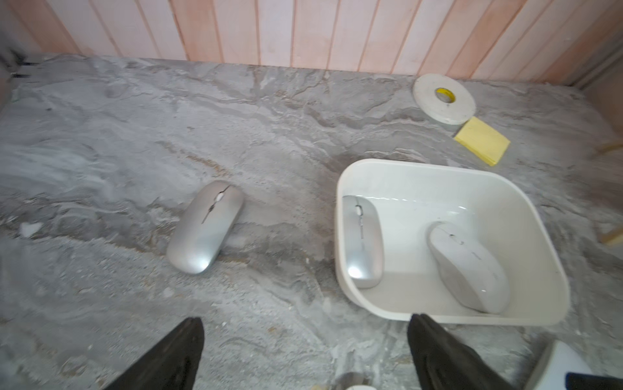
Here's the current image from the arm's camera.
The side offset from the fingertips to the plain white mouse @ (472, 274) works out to 19.2 cm to the right.
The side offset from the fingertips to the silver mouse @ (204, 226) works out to 11.5 cm to the left.
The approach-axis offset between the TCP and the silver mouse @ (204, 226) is 14.5 cm.
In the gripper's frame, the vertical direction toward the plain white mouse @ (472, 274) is down.
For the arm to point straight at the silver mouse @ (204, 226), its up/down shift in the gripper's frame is 4.9 cm down.
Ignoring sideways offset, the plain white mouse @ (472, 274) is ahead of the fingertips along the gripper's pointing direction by 12.6 cm.
